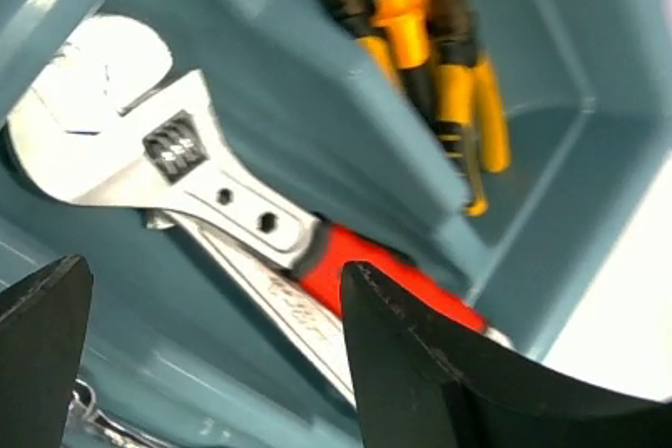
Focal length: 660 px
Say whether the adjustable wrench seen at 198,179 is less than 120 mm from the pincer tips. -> Yes.
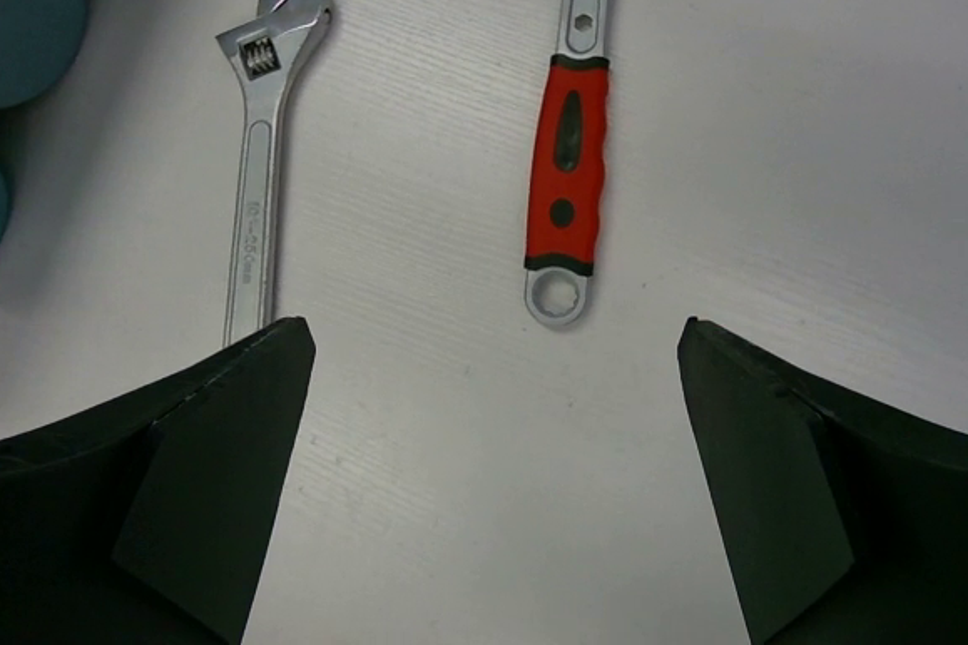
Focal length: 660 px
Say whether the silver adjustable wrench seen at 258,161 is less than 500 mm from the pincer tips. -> Yes.
